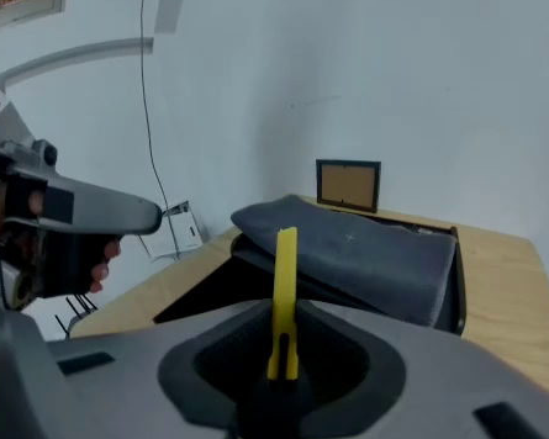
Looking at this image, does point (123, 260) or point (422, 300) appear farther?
point (123, 260)

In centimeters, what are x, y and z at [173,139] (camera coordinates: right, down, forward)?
(-48.3, -37.2, 78.3)

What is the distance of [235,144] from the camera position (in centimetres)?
61.0

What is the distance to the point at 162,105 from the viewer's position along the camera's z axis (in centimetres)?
70.1

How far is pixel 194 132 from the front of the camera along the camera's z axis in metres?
0.779

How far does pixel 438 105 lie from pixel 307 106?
265 mm

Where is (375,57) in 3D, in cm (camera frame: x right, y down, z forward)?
(17.7, -28.6, 23.5)

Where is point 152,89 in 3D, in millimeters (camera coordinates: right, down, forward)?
(-557, -575, 646)

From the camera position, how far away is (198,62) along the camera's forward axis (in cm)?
55.7

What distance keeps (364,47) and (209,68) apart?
54.5cm

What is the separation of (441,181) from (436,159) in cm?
4.1

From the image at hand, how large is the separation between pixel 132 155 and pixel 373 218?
926mm

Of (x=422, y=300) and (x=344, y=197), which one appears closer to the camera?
(x=422, y=300)

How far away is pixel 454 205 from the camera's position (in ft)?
0.831

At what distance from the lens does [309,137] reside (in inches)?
16.16

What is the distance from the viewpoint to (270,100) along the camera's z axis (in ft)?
1.428

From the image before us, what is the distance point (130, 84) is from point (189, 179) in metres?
0.525

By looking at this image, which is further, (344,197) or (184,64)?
(184,64)

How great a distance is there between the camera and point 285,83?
0.383m

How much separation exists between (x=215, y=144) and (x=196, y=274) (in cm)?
56.3

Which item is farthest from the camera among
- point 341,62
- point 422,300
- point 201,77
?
point 201,77

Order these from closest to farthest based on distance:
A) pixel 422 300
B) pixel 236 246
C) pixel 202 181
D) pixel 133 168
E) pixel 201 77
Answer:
pixel 422 300
pixel 236 246
pixel 201 77
pixel 133 168
pixel 202 181

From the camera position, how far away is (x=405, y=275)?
12.7 cm
